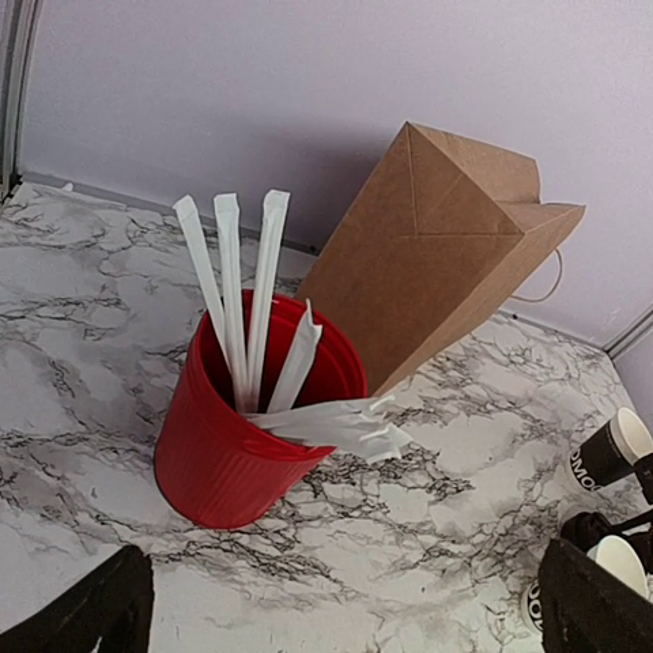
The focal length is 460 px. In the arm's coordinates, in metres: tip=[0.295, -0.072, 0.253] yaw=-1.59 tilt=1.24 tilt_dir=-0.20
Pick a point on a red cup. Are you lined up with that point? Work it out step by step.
Red cup: at (225, 470)
Going straight down, the gripper lands at: (176, 641)
Error right in the picture ≈ 0.000 m
Error up in the picture ≈ 0.094 m
Picture right, in the arm's axes = (cos(yaw), sin(yaw)) = (cos(-1.59), sin(-1.59)) = (-0.019, -1.000)
Picture up, in the arm's axes = (-sin(yaw), cos(yaw)) = (1.000, -0.019)
Move = error right × picture right + error up × picture up = 0.000 × (-0.019, -1.000) + 0.094 × (1.000, -0.019) = (0.094, -0.002) m
Goal = tip + move = (0.295, -0.072) + (0.094, -0.002) = (0.389, -0.074) m
Distance to move = √(0.094² + (-0.002)²) = 0.094 m
Lined up (within 0.02 m)? 0.094 ≥ 0.02, so no
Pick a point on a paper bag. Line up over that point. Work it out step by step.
Paper bag: at (448, 227)
Going straight down, the gripper lands at: (176, 641)
Error right in the picture ≈ 0.096 m
Error up in the picture ≈ 0.240 m
Picture right, in the arm's axes = (cos(yaw), sin(yaw)) = (cos(-1.59), sin(-1.59)) = (-0.019, -1.000)
Picture up, in the arm's axes = (-sin(yaw), cos(yaw)) = (1.000, -0.019)
Move = error right × picture right + error up × picture up = 0.096 × (-0.019, -1.000) + 0.240 × (1.000, -0.019) = (0.238, -0.101) m
Goal = tip + move = (0.295, -0.072) + (0.238, -0.101) = (0.533, -0.173) m
Distance to move = √(0.238² + (-0.101)²) = 0.259 m
Lined up to begin with (within 0.02 m)? 0.259 ≥ 0.02, so no
